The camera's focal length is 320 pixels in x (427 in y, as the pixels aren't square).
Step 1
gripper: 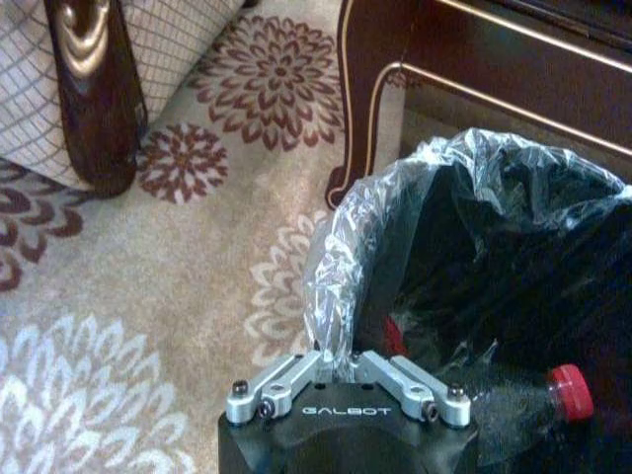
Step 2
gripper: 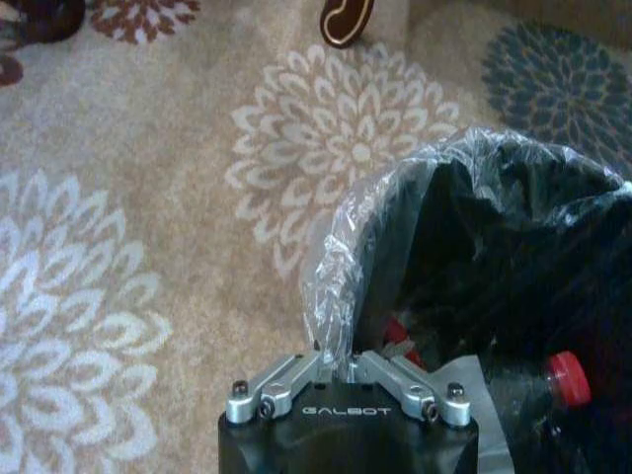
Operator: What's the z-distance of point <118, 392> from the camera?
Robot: 38.8 cm
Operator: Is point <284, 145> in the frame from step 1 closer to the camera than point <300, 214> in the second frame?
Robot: no
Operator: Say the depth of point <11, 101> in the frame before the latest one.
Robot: 52.3 cm
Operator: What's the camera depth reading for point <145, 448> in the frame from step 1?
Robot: 49.3 cm
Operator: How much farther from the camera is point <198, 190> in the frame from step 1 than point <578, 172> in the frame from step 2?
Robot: 55.6 cm
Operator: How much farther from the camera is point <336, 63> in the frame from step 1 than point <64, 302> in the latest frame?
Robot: 68.7 cm
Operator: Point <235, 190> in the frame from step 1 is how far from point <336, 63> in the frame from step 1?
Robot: 55.8 cm
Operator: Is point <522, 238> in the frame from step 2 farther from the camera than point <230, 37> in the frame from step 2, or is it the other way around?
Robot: point <230, 37> in the frame from step 2
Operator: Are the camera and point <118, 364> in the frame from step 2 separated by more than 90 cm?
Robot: no
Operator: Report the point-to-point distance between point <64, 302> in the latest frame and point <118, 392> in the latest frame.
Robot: 12.3 cm
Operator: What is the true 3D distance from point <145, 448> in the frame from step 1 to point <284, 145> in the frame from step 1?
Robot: 60.2 cm
